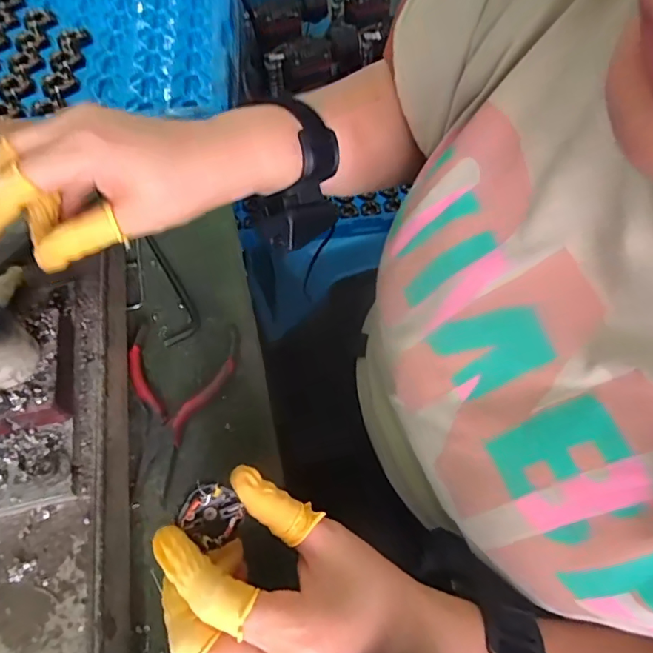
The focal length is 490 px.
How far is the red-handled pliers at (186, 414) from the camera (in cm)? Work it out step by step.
Edge pixels: (141, 326), (139, 490)
Actual span parallel to the image plane ≈ 10.6 cm
Apparent span = √((141 - 139)² + (490 - 326)²) = 164 px
Distance = focal length · actual span / apparent span = 490 · 10.6 / 164 = 31.7 cm
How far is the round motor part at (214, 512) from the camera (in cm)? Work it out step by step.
Edge pixels: (234, 491), (189, 538)
Actual span parallel to the image plane ≈ 3.1 cm
Apparent span = √((234 - 189)² + (538 - 491)²) = 65 px
Distance = focal length · actual span / apparent span = 490 · 3.1 / 65 = 23.4 cm
